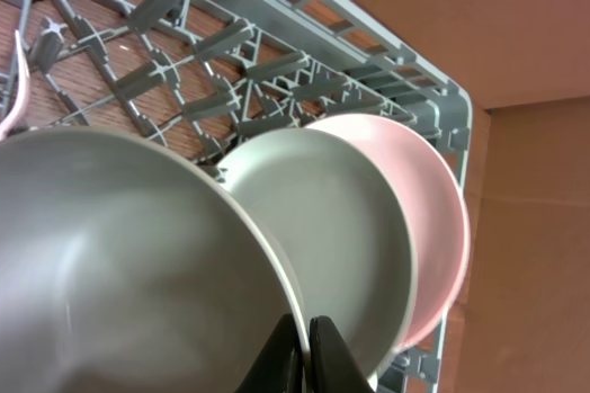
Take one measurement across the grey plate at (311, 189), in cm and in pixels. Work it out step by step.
Physical span ≈ 15.7 cm
Edge pixels: (273, 132), (400, 338)
Span in the image = √((400 - 273)² + (338 - 132)²) = 242 px
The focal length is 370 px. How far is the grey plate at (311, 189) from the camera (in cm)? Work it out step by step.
Distance from the camera = focal length · physical span / span in the image = 370 · 15.7 / 242 = 24.0 cm
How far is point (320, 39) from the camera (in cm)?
35.0
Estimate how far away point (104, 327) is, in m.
0.139
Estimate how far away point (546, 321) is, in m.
0.595
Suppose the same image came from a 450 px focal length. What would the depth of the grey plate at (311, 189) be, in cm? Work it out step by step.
Distance from the camera = focal length · physical span / span in the image = 450 · 15.7 / 242 = 29.2 cm
